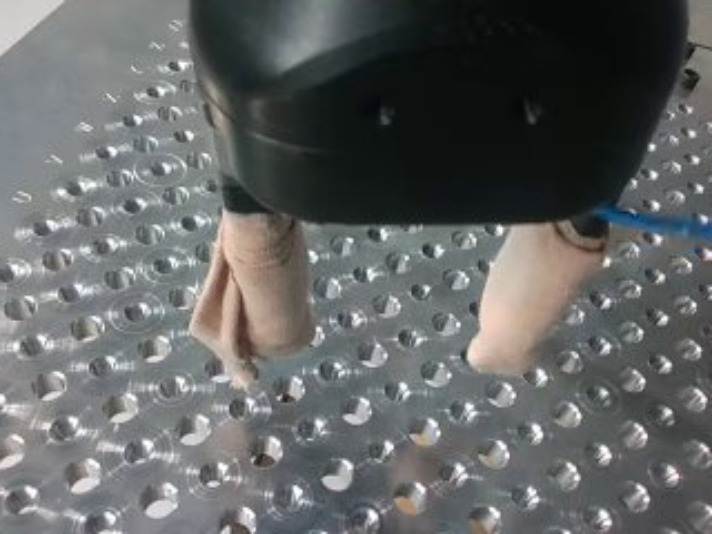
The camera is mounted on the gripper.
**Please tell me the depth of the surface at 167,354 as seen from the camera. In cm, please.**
19.3 cm.

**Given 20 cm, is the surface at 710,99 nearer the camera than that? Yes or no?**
No.

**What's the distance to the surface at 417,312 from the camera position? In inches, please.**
8.6 in.

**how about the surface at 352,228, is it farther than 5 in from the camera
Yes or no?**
Yes.

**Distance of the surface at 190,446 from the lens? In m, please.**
0.176 m.

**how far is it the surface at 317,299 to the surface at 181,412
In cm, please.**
5.6 cm.

